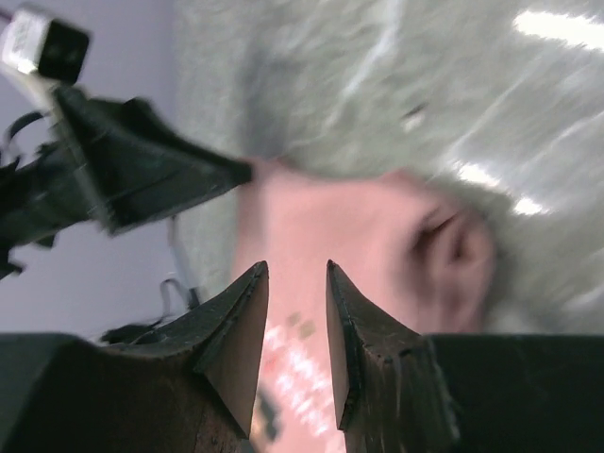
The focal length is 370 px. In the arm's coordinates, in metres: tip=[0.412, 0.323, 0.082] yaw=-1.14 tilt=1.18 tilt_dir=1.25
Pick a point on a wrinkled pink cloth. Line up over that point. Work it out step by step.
Wrinkled pink cloth: pixel (416, 252)
Spot straight below the gripper: (375, 256)
Gap right in the picture ≈ 0.018 m
Gap up in the picture ≈ 0.005 m
Picture right, in the arm's axes = (cos(yaw), sin(yaw)) = (cos(-1.14), sin(-1.14)) = (0.418, -0.909)
Picture up, in the arm's axes = (-sin(yaw), cos(yaw)) = (0.909, 0.418)
Move = gap right · picture right + gap up · picture up = 0.018 · (0.418, -0.909) + 0.005 · (0.909, 0.418) = (0.012, -0.014) m
New position = tip + move = (0.412, 0.323) + (0.012, -0.014) = (0.424, 0.309) m
Length of the move = √(0.012² + (-0.014)²) = 0.018 m
Lined up before moving (within 0.02 m)? 0.018 < 0.02, so yes
